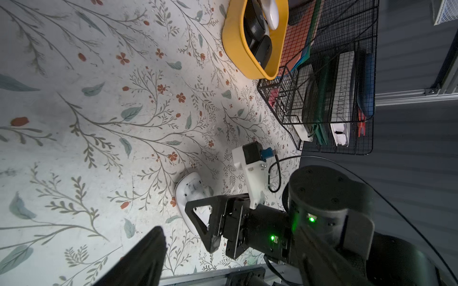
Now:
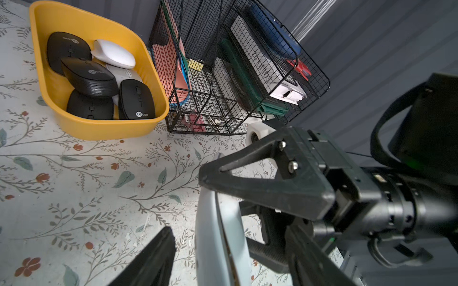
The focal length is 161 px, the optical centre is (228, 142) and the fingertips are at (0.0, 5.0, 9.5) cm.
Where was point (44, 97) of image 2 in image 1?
[239, 7]
